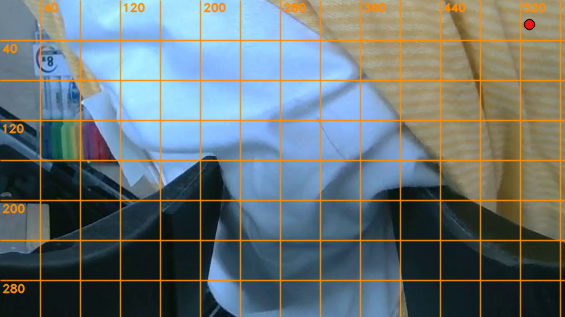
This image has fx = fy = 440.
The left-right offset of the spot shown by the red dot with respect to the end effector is 5.3 centimeters right.
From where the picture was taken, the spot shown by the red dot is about 10.1 centimeters away.
